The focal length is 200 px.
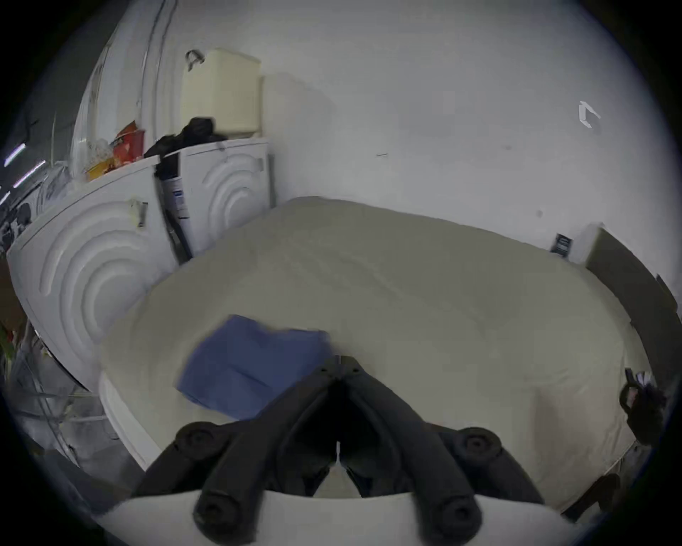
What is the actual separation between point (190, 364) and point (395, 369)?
0.972 ft

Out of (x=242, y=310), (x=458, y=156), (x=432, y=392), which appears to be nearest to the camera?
(x=432, y=392)

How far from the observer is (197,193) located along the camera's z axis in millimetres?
594

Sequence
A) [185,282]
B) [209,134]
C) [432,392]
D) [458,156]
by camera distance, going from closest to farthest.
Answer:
[432,392], [185,282], [209,134], [458,156]

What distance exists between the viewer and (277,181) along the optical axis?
3.712 ft

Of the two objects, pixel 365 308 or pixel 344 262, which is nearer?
pixel 365 308

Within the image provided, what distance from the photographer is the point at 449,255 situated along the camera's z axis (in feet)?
2.00

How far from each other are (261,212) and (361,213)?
561 millimetres

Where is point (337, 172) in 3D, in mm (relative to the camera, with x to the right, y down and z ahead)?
(-23, -553, 1013)

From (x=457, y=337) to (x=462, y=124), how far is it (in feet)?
3.21

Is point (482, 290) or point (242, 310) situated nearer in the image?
point (242, 310)

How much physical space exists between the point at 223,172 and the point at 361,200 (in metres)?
0.71

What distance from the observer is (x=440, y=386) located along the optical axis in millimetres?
258

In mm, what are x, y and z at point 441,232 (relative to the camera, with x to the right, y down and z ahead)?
(428, -177, 787)

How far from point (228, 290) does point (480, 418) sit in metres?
0.54

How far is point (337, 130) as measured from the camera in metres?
0.88

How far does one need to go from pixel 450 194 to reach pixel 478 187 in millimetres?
164

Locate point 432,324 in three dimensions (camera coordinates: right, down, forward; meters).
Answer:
(0.179, 0.099, 0.363)

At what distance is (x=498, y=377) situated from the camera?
258 millimetres

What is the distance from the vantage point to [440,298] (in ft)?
1.40

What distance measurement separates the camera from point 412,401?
0.24 meters

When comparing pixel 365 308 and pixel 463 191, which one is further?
pixel 463 191

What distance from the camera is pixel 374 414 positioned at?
0.206 feet
